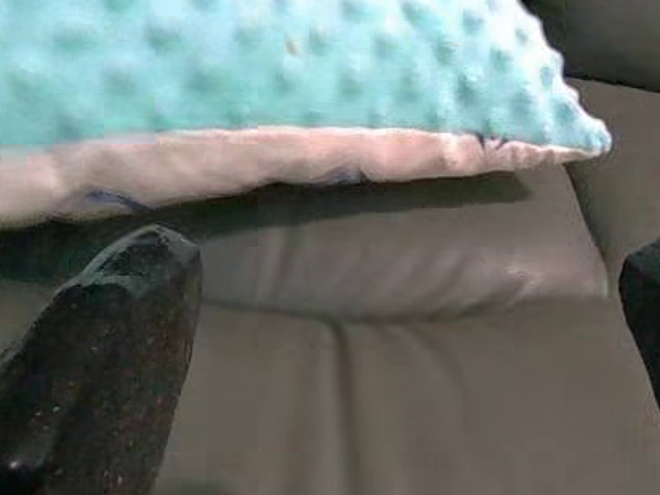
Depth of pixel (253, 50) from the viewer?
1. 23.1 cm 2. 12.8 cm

1

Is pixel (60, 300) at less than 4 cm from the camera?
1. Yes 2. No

2

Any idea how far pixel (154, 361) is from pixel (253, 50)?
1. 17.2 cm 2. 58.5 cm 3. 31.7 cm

1

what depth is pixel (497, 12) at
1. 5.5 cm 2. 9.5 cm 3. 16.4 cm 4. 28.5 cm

4

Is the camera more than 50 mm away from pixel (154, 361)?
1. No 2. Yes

2

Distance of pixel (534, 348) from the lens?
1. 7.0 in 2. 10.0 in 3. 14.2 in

2

